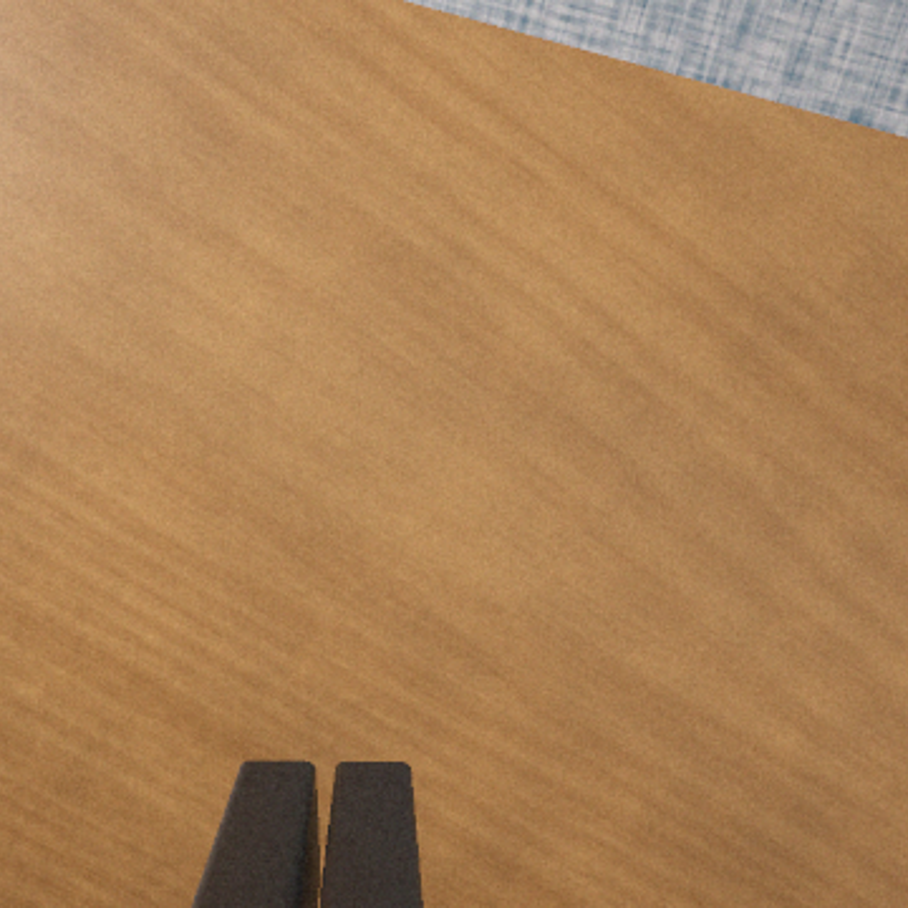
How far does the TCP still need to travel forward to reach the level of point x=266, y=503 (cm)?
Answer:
26.3 centimeters
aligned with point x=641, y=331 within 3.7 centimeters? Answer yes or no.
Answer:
no
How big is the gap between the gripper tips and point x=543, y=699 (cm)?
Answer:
32.0 centimeters
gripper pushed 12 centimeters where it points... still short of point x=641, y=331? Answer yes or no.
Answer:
yes
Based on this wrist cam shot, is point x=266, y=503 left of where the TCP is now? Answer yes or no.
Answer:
yes
